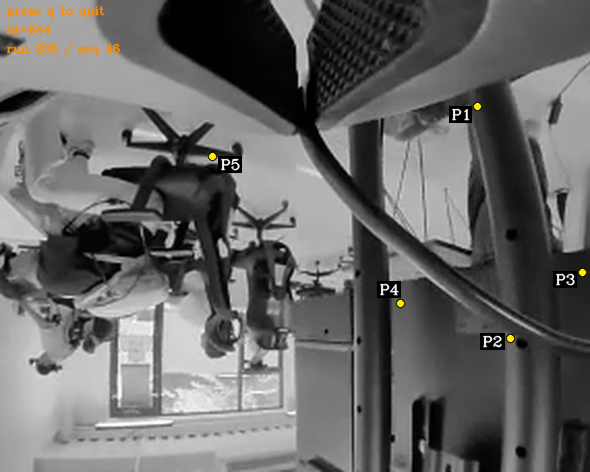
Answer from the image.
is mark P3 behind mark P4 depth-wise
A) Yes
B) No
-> B) No
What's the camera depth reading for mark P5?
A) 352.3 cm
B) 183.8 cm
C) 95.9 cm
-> B) 183.8 cm
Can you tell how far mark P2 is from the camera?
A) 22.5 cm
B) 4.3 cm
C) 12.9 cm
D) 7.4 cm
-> A) 22.5 cm
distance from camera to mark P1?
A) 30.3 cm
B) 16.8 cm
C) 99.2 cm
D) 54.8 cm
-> A) 30.3 cm
